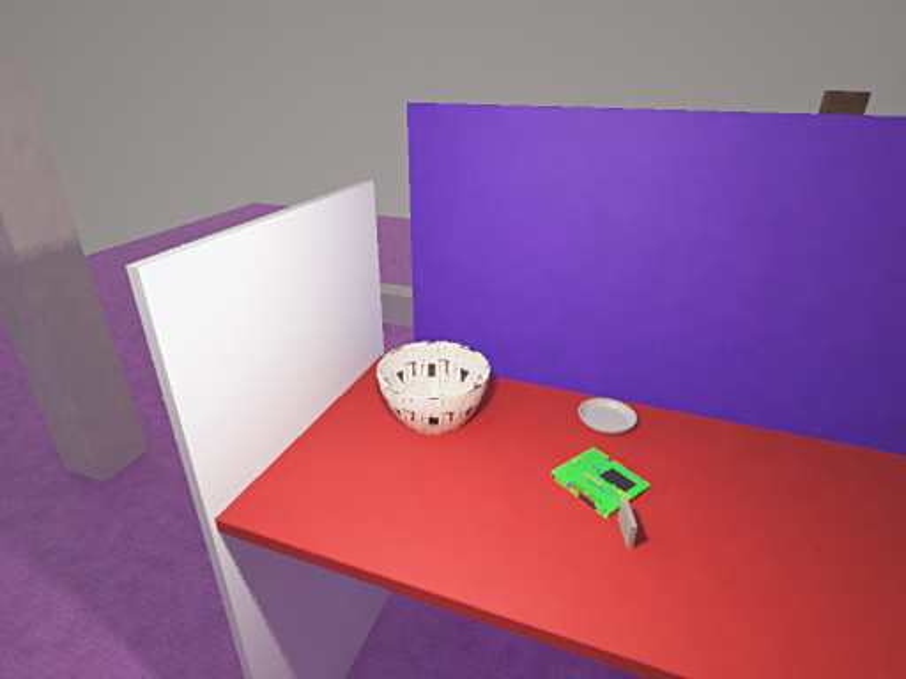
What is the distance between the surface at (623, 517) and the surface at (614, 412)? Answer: 12 inches
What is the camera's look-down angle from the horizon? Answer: 27°
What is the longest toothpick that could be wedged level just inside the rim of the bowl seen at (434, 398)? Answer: 8 inches
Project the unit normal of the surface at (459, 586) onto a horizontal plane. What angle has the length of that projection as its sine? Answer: 0°
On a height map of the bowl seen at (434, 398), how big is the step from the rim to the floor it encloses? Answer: 4 inches
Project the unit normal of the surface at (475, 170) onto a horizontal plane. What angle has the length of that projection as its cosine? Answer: 0°
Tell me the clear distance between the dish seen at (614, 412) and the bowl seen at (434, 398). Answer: 8 inches
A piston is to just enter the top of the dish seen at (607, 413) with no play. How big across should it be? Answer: 4 inches
